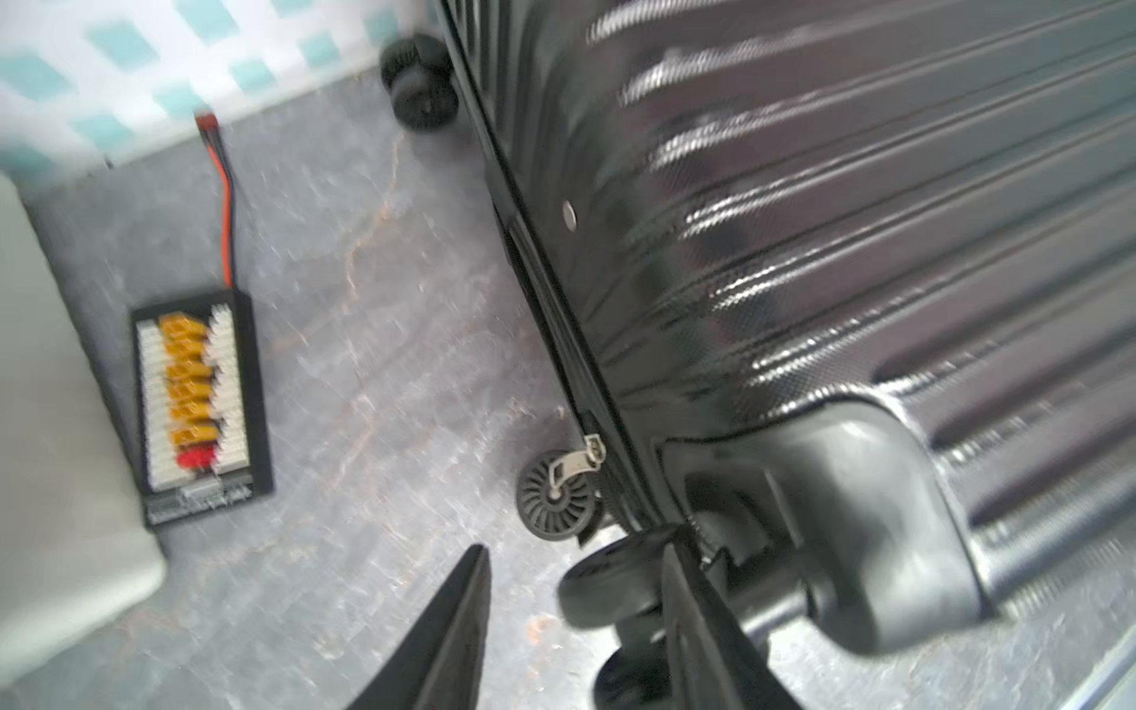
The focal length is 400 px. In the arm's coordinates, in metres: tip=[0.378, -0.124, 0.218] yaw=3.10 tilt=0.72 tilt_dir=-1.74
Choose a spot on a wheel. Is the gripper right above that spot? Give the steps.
Wheel: at (599, 584)
Where the gripper would land: (544, 498)
Error right in the image ≈ 0.010 m
Error up in the image ≈ -0.009 m
Image right, in the arm's axes = (cos(yaw), sin(yaw)) = (cos(3.10), sin(3.10)) = (-0.999, 0.042)
Image up, in the arm's axes = (-sin(yaw), cos(yaw)) = (-0.042, -0.999)
Move = error right * image right + error up * image up = 0.010 * (-0.999, 0.042) + (-0.009) * (-0.042, -0.999) = (-0.010, 0.009) m
New position = tip + move = (0.378, -0.124) + (-0.010, 0.009) = (0.368, -0.115) m
Length of the move = sqrt((-0.010)^2 + 0.009^2) = 0.013 m
Lined up (within 0.02 m)? 0.013 < 0.02, so yes
